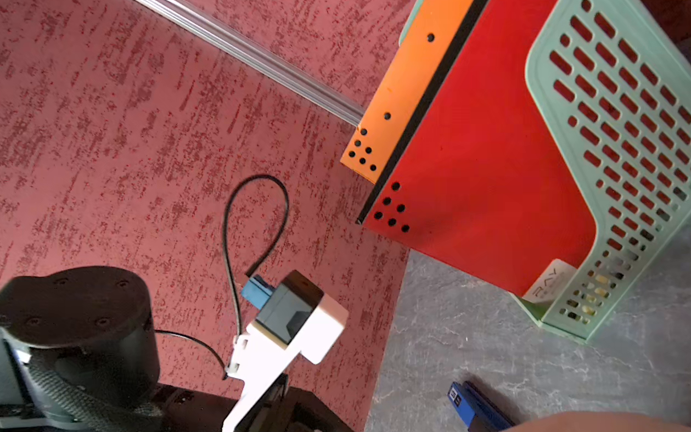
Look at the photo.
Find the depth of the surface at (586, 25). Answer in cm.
It's roughly 26.1 cm from the lens.
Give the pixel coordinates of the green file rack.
(630, 119)
